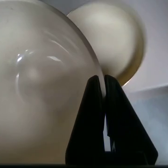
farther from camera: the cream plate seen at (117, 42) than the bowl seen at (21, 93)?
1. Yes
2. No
1. Yes
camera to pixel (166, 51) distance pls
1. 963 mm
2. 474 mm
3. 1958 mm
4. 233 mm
4. 233 mm
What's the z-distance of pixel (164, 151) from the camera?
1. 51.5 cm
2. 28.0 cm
1. 51.5 cm
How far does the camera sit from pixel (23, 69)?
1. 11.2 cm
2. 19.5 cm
2. 19.5 cm
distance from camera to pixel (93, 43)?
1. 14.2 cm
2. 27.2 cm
2. 27.2 cm
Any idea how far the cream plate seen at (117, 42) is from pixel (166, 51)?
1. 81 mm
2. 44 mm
1. 81 mm
